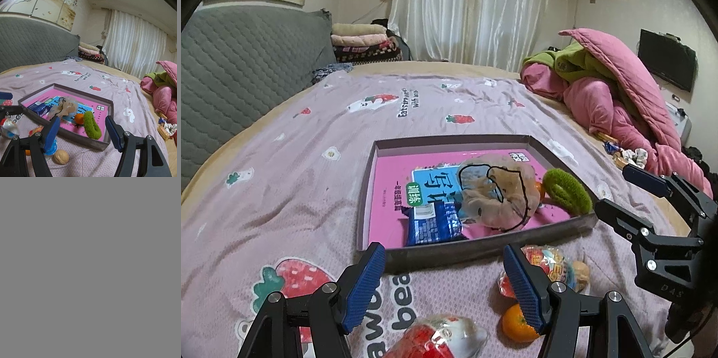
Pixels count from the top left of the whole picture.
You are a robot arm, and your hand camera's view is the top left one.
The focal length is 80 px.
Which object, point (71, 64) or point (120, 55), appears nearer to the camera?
point (71, 64)

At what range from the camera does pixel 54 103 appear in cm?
29.9

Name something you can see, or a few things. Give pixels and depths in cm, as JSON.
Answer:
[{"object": "walnut", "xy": [61, 156], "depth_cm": 11.6}, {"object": "small orange", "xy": [79, 118], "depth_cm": 22.0}]

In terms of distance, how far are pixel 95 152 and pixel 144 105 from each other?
425 millimetres

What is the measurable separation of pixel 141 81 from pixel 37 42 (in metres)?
1.302

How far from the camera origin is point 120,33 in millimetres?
2181

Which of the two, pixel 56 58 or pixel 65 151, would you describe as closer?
pixel 65 151

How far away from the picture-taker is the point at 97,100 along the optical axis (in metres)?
0.372

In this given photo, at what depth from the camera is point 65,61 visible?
1.009 meters

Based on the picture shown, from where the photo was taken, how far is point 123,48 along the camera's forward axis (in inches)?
93.21

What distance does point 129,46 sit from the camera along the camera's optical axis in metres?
2.281

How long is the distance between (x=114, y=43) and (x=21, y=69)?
8.748 feet

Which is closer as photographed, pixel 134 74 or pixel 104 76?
pixel 104 76

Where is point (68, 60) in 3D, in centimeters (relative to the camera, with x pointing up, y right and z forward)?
(37.4, -25.6, 105.1)

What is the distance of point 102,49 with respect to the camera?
251.0 centimetres

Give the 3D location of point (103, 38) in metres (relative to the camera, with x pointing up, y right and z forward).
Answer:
(1.695, 0.529, 2.452)

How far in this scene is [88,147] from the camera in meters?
0.169

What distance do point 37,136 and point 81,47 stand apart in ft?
6.783
